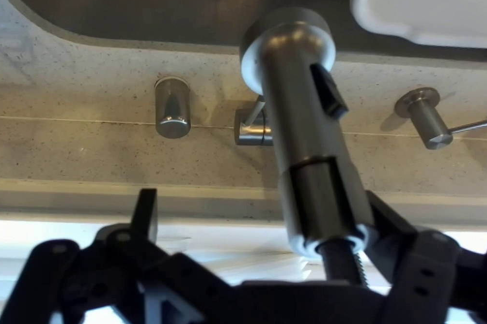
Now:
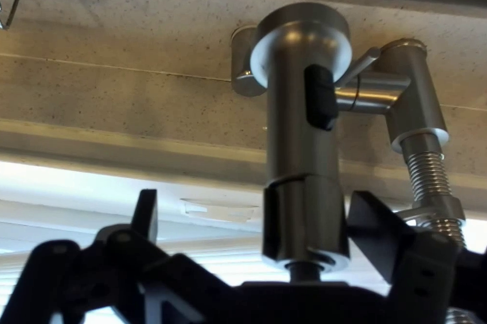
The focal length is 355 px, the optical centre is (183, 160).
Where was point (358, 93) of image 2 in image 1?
[265, 129]
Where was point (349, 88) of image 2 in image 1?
[256, 125]
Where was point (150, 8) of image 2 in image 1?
[77, 66]
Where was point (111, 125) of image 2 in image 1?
[49, 174]
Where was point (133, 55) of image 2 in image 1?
[67, 108]
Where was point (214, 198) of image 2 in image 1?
hidden
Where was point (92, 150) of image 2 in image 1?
[30, 199]
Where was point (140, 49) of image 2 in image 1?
[73, 101]
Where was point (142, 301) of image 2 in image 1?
on the gripper
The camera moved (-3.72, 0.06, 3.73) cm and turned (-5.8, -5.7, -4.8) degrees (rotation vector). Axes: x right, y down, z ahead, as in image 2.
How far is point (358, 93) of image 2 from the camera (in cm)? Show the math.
In image 1: (265, 129)
Lens distortion: small
With the camera's turn undone = (265, 129) rotated by (5.8, 5.7, 4.8) degrees = (309, 100)
Disparity in x = 309 - 358 = -49 px
Pixels from centre = 309 - 183 = 126 px
Depth = (focal length * move right - pixels from centre * move ahead) / disparity = (355 * (-3.72) - 126 * 3.73) / (-49) = (-1320.6 - 469.98) / (-49) = -1790.58 / (-49) = 36.5 cm
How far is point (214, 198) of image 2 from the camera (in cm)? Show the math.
In image 1: hidden, so can't triangulate
Depth ~ 40.4 cm
